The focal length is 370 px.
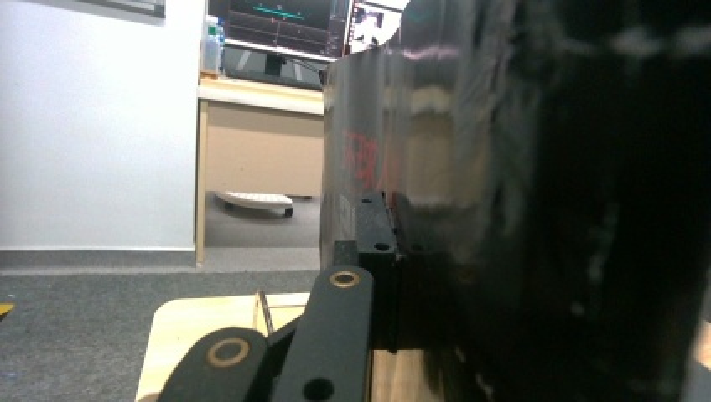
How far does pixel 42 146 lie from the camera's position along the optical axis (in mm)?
1185

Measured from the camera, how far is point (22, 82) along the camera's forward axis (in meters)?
1.10

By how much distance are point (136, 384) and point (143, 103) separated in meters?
0.88

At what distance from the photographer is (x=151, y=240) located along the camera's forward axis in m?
1.42

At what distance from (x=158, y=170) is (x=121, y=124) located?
0.19m

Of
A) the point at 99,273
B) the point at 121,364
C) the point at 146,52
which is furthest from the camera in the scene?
the point at 99,273

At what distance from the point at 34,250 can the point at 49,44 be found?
719mm

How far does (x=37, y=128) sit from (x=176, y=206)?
48.4cm

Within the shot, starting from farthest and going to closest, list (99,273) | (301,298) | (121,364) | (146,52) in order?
(99,273)
(146,52)
(121,364)
(301,298)

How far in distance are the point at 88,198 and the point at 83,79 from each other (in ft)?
1.36

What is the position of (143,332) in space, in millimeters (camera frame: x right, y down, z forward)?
(-675, 417, 1147)

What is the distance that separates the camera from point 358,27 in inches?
65.77

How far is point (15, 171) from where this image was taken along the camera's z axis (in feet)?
3.90

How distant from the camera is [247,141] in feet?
4.62

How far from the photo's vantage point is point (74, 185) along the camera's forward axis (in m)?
1.26

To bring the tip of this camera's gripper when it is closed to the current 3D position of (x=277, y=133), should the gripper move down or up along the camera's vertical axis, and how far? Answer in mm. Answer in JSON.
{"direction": "up", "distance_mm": 276}

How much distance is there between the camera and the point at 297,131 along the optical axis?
145.4 cm

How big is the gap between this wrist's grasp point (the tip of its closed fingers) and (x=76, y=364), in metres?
1.26

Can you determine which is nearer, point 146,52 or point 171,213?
point 146,52

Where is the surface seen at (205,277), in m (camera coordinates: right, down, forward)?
(-0.606, 0.306, 1.461)

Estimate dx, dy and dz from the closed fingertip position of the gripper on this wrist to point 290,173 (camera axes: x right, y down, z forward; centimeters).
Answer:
(-28.0, -12.4, 140.5)

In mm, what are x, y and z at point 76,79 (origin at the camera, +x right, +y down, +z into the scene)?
(-885, -386, 1142)

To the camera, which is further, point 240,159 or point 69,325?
point 240,159

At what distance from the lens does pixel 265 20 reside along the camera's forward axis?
5.323 ft

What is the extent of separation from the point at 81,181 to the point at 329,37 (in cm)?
119.3

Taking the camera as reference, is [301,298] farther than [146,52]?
No
